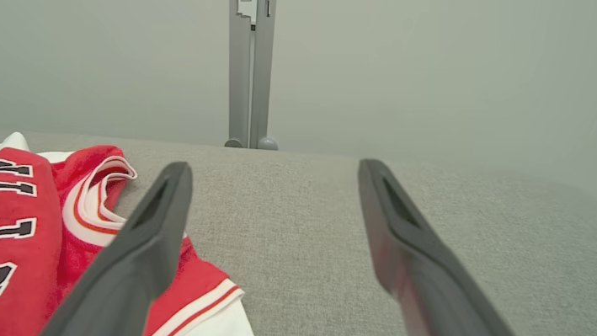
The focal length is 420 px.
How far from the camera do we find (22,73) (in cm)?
72.6

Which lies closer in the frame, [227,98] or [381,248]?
[381,248]

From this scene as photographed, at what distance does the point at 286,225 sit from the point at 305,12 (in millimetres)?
455

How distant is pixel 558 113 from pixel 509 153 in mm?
105

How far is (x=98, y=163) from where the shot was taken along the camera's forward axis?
1.187 ft

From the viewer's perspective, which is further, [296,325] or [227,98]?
[227,98]

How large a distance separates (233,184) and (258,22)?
0.394 metres

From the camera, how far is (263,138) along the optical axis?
2.620 feet

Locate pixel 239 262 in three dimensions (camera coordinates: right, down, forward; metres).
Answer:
(-0.043, 0.068, 0.305)

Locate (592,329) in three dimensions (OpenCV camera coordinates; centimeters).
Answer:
(19.6, 10.8, 30.0)

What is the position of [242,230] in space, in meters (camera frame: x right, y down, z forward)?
(-0.046, 0.050, 0.336)

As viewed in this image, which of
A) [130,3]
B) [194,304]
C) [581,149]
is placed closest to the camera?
[194,304]

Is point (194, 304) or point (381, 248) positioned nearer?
point (381, 248)

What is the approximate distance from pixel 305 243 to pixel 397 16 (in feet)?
1.620

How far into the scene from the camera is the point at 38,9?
26.42 inches

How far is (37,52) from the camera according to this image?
0.707 metres

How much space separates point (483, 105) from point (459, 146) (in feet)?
0.282

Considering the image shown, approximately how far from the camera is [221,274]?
277mm

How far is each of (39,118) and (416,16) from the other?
726 mm

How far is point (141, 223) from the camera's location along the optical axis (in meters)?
0.086

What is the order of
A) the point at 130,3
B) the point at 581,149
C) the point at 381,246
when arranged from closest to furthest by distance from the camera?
the point at 381,246 → the point at 130,3 → the point at 581,149

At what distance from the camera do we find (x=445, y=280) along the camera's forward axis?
0.250 feet

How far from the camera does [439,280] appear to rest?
0.250 ft
